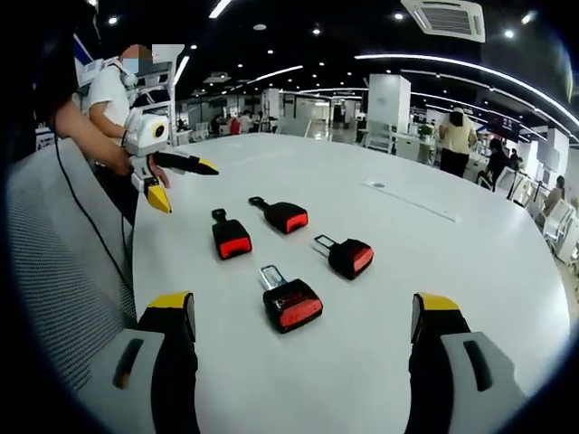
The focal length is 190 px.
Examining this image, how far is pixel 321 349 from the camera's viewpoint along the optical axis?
0.537ft

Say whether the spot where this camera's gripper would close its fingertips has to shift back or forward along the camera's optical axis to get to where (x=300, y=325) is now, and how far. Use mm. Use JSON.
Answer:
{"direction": "forward", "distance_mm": 60}

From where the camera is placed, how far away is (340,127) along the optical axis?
18.944 ft

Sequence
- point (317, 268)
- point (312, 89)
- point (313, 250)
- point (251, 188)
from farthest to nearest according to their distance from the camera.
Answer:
point (312, 89) → point (251, 188) → point (313, 250) → point (317, 268)

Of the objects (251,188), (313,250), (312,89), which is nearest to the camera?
(313,250)

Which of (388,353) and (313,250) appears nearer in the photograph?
(388,353)

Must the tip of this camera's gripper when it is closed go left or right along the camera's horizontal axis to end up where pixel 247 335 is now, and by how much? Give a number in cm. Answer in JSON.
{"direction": "left", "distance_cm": 5.7}

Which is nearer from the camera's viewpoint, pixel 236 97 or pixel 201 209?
pixel 201 209

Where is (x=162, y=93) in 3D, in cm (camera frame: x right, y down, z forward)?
(-288.1, -261.8, 273.3)

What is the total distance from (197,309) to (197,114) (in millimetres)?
7574

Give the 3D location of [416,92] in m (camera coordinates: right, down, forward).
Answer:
(3.941, -4.044, 4.442)

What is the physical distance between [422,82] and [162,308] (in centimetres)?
676.8

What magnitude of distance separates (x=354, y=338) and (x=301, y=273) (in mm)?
120

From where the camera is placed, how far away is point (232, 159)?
0.873 meters

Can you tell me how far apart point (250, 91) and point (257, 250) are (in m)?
7.724

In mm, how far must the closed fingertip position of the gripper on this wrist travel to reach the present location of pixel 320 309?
84

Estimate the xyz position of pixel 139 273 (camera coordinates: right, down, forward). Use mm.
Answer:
(-251, 93, 221)

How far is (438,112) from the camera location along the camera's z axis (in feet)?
15.405

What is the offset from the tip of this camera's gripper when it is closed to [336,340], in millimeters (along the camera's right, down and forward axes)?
(39, 73, 47)

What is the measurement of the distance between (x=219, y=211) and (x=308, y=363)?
0.340 m

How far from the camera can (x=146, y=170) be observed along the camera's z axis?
0.740 feet

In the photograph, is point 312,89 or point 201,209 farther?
point 312,89

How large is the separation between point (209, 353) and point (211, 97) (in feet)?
25.683

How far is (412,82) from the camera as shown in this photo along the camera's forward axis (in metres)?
4.009

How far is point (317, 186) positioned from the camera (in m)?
0.585

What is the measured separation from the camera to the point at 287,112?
624.4 cm

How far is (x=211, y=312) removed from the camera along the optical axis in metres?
0.193
